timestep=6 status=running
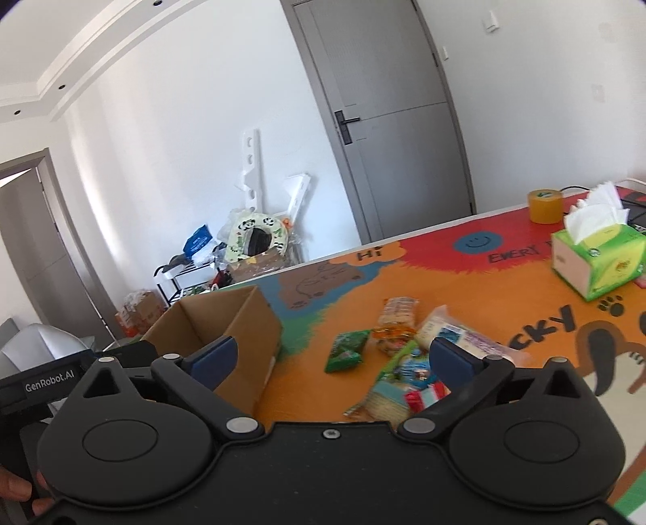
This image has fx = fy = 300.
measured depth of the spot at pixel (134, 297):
2.27 meters
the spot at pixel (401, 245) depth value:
0.60 meters
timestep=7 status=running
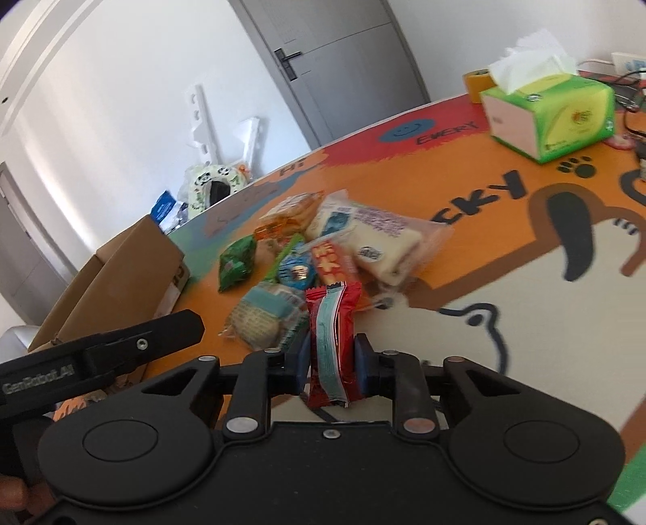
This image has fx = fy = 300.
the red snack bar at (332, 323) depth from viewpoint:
0.12 meters
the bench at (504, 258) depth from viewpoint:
0.17 meters
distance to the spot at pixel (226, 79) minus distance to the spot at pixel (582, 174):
1.34 meters
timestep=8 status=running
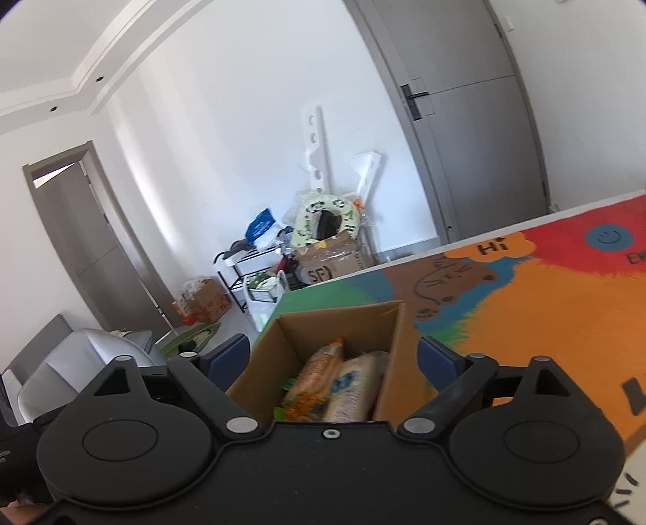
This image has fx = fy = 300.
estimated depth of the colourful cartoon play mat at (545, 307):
0.30 meters
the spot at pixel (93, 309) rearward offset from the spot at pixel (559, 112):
0.73 meters
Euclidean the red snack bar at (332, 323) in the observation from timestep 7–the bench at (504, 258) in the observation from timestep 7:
0.12 meters
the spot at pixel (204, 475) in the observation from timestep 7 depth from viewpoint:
0.04 meters
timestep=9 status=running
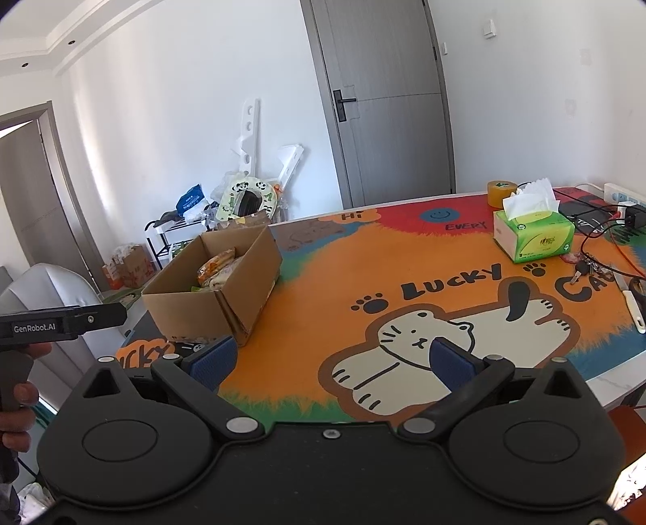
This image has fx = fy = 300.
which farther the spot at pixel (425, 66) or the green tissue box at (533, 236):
the spot at pixel (425, 66)
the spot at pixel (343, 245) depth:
0.61 meters
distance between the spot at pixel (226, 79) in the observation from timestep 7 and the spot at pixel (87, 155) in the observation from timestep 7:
1.27 meters
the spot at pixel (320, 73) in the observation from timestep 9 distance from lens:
1.72 meters
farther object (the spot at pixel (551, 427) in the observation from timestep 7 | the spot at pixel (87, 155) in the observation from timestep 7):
the spot at pixel (87, 155) in the observation from timestep 7
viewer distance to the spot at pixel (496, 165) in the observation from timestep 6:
1.39 meters
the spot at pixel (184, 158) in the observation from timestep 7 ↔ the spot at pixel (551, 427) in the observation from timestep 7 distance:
2.18 meters
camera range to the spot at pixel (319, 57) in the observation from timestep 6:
1.59 meters
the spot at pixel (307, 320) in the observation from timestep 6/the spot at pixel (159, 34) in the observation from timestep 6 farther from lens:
the spot at pixel (159, 34) in the observation from timestep 6
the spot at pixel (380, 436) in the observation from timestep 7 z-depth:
0.05 meters
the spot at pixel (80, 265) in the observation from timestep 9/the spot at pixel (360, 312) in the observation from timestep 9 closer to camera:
the spot at pixel (360, 312) in the observation from timestep 9
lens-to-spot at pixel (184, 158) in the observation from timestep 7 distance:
1.79 meters
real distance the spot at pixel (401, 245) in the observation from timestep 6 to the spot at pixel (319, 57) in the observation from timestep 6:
1.64 meters
